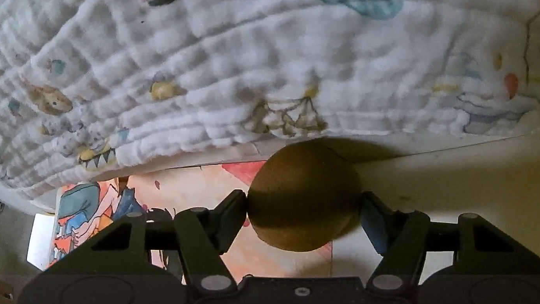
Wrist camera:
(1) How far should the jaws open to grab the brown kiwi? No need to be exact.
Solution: The brown kiwi: about 2 in.
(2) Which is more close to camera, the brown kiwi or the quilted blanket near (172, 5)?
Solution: Pretty sure it's the quilted blanket.
